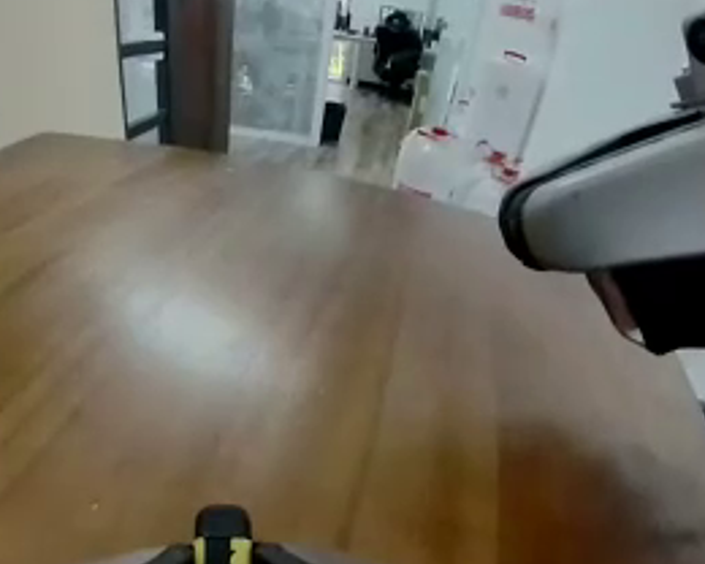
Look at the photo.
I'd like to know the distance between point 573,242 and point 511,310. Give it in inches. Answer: 5.2in
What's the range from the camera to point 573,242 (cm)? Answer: 11.6cm
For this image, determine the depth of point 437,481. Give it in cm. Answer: 13.8cm
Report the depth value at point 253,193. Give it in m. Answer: 0.299m
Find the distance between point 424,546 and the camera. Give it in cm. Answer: 11.7cm
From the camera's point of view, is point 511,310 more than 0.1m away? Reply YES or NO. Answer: YES
